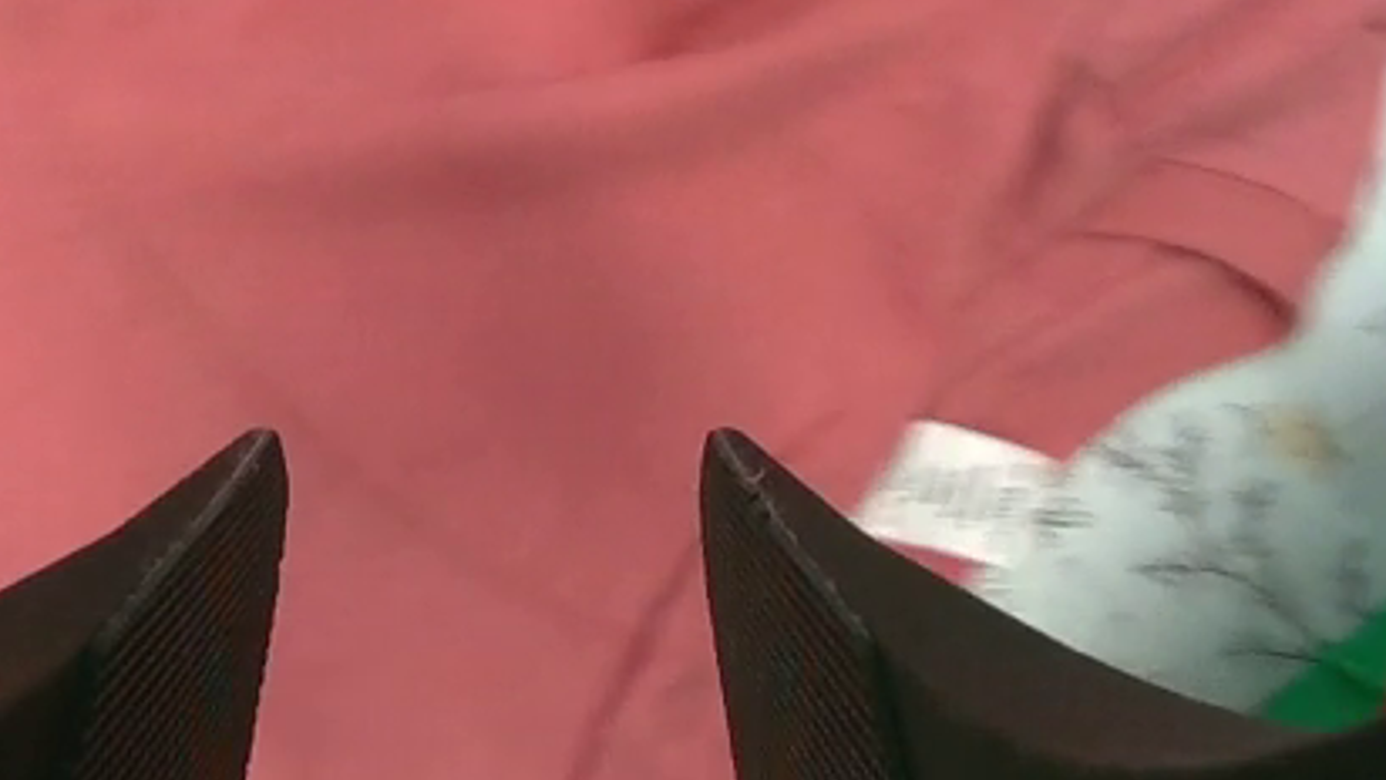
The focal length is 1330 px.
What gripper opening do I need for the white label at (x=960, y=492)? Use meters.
It measures about 0.032 m.
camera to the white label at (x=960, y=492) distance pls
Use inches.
10.6 in or so.
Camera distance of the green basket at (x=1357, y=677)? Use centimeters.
Close to 25.6 cm.
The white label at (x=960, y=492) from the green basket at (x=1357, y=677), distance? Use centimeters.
Roughly 8.2 cm in a straight line.
